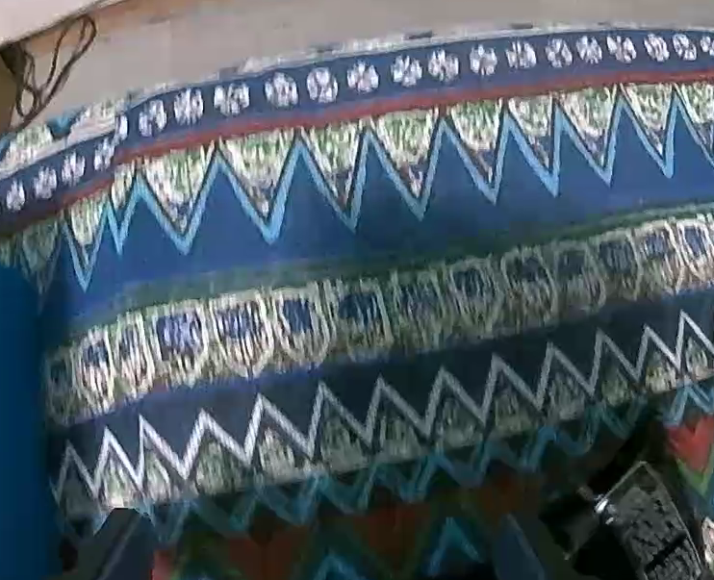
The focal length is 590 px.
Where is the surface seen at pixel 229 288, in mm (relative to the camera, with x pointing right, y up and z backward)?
(-38, 1, -174)

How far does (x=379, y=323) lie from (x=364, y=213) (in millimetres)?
36

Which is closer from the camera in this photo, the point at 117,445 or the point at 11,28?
the point at 117,445

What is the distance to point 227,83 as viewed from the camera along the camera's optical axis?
7.47 inches

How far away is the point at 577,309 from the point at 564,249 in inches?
0.81

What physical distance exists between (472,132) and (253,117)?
2.85 inches

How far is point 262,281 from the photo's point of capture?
0.579ft

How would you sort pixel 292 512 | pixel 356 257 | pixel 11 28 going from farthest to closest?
pixel 11 28 → pixel 356 257 → pixel 292 512

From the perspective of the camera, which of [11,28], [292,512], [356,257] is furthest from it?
[11,28]

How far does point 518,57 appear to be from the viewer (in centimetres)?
19.4

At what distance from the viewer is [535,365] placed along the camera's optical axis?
0.578 feet

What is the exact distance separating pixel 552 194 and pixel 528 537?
12.6 centimetres

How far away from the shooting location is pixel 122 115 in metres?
0.189

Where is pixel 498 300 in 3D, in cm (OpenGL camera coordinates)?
(4.4, -0.3, -18.2)

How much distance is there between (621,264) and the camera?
0.187m

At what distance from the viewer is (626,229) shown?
19.0 cm

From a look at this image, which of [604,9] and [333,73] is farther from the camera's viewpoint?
[604,9]

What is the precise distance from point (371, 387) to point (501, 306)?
49 millimetres

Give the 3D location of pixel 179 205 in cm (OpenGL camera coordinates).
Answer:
(-5.6, 2.8, -18.1)

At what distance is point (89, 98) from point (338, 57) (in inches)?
24.65

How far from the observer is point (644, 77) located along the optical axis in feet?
0.641

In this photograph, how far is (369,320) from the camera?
0.579 ft

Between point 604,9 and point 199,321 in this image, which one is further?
point 604,9
